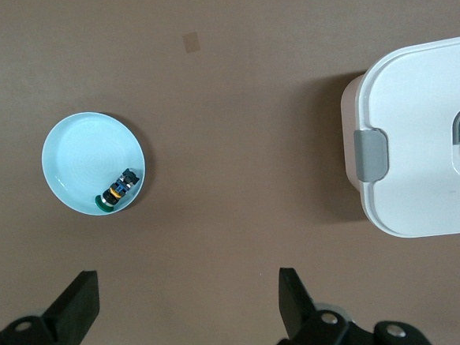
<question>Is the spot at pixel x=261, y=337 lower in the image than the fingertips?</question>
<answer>yes</answer>
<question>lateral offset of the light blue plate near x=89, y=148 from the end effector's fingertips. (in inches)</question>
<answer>8.0 inches to the left</answer>
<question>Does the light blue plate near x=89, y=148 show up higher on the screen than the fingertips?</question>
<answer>yes</answer>
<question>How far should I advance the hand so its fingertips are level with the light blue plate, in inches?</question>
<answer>about 15.1 inches</answer>
